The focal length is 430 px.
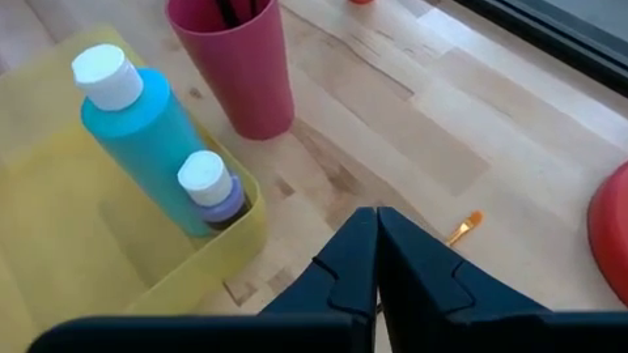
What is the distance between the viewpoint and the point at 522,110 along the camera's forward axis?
1.181ft

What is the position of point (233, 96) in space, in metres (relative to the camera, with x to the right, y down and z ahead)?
(-0.060, -0.061, 0.326)

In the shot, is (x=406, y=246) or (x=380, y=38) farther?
(x=380, y=38)

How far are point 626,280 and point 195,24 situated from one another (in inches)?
13.57

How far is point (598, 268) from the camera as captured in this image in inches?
11.24

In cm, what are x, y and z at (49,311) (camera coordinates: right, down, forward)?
(-19.2, 9.8, 32.6)

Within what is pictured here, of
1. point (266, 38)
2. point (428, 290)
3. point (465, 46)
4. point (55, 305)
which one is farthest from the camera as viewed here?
point (465, 46)

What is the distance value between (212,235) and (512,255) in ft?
0.737

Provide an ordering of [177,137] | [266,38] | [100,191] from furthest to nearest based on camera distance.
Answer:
[100,191], [266,38], [177,137]

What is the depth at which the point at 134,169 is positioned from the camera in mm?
253

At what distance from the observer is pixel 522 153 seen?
1.111ft

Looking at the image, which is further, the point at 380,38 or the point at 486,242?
the point at 380,38

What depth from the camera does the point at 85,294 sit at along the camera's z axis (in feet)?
1.081

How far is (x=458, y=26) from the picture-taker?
16.59 inches

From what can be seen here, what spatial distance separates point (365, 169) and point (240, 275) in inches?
5.05

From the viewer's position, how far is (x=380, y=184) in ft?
1.122

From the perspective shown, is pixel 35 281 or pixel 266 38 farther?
pixel 35 281

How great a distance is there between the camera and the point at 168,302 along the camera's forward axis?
0.277 meters

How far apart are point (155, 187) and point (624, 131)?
1.200ft

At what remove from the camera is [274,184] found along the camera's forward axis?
1.167 ft

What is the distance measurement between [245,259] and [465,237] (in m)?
0.162

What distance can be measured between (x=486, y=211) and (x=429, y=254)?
0.264 meters

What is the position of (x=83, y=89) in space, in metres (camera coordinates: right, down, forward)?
(-0.112, -0.043, 0.213)
